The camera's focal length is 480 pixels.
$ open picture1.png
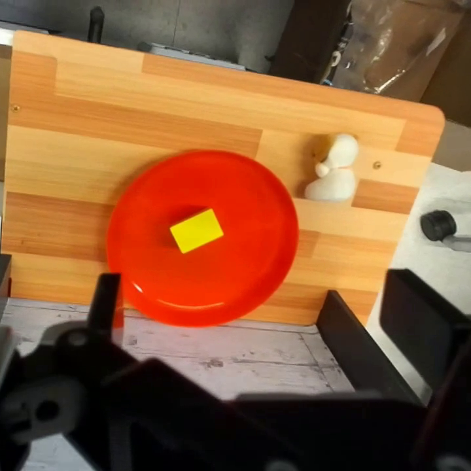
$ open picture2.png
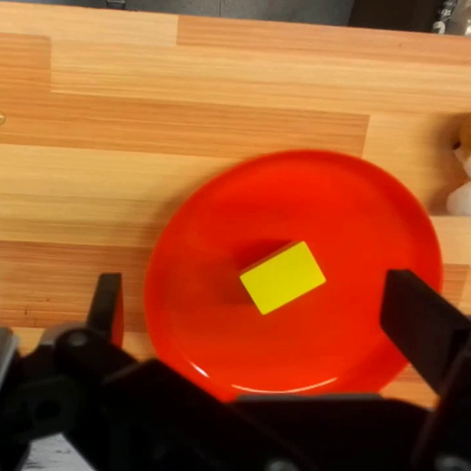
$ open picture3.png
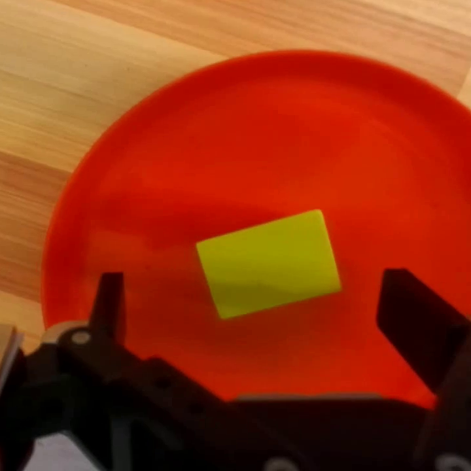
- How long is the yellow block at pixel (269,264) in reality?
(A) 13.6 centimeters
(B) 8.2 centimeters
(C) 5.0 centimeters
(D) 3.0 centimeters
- (C)
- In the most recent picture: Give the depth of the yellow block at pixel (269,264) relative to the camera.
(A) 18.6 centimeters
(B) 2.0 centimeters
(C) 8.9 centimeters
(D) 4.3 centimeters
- (A)
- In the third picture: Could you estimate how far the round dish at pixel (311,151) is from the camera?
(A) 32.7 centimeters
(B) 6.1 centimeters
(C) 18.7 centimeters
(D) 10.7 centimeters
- (C)
